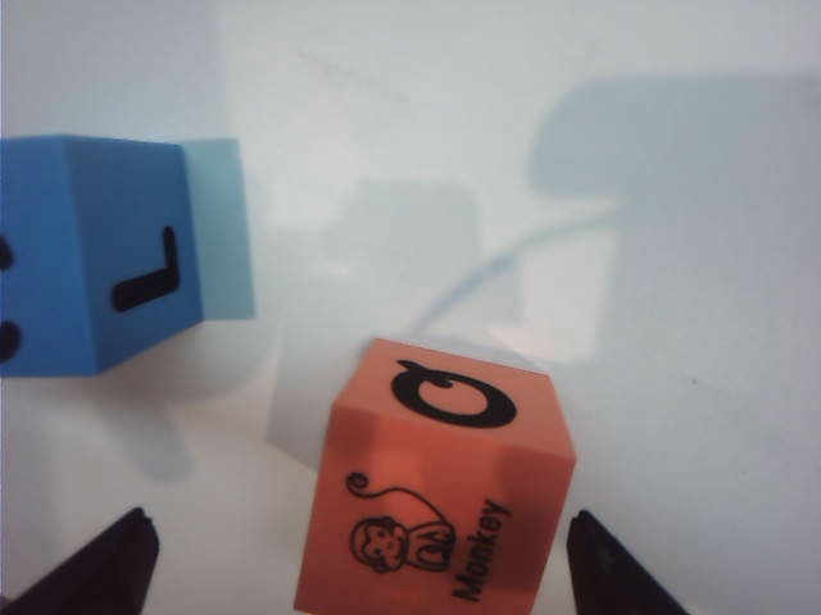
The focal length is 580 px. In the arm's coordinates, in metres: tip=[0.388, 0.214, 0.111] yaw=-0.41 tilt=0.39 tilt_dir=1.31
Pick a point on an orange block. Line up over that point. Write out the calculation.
Orange block: at (436, 493)
Where the gripper would land: (383, 468)
Gap right in the picture: about 0.011 m
Gap up in the picture: about -0.005 m
Picture right, in the arm's axes = (cos(yaw), sin(yaw)) = (cos(-0.41), sin(-0.41)) = (0.917, -0.399)
Picture up, in the arm's axes = (-sin(yaw), cos(yaw)) = (0.399, 0.917)
Move = gap right * picture right + gap up * picture up = 0.011 * (0.917, -0.399) + (-0.005) * (0.399, 0.917) = (0.008, -0.009) m
Target = tip + move = (0.388, 0.214) + (0.008, -0.009) = (0.396, 0.205) m
Distance to move = sqrt(0.008^2 + (-0.009)^2) = 0.012 m
Lined up before the move (within 0.02 m)? 0.012 < 0.02, so yes
